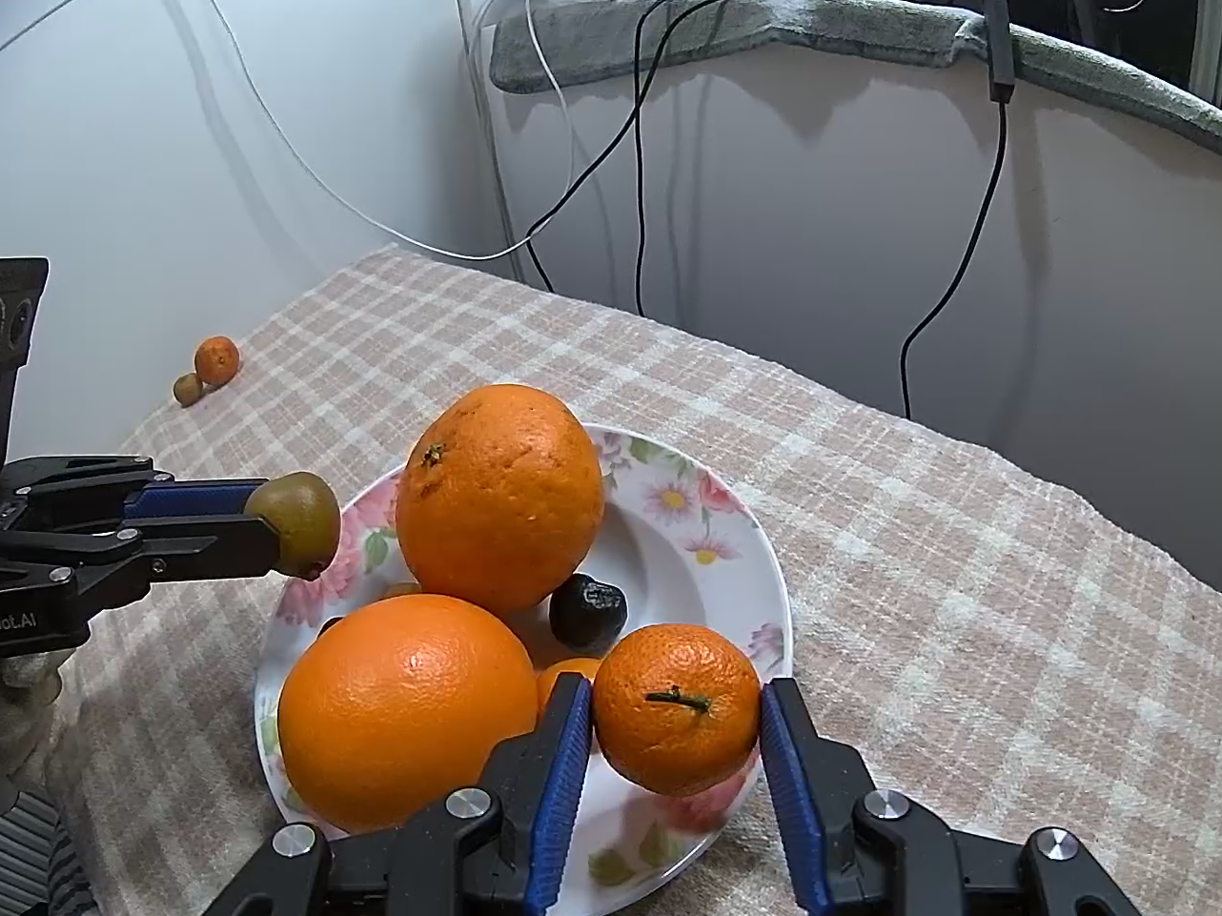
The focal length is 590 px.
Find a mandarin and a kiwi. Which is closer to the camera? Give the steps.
Mandarin: pixel (676, 711), depth ≈ 11.0 cm
Kiwi: pixel (296, 523), depth ≈ 15.2 cm
Comparison: 11.0 < 15.2
Closer: mandarin
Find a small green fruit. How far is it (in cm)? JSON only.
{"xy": [188, 388], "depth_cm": 33.7}
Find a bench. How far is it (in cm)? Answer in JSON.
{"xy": [998, 611], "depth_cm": 19.7}
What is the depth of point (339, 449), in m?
0.282
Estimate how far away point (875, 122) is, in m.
0.286
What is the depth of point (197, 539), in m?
0.129
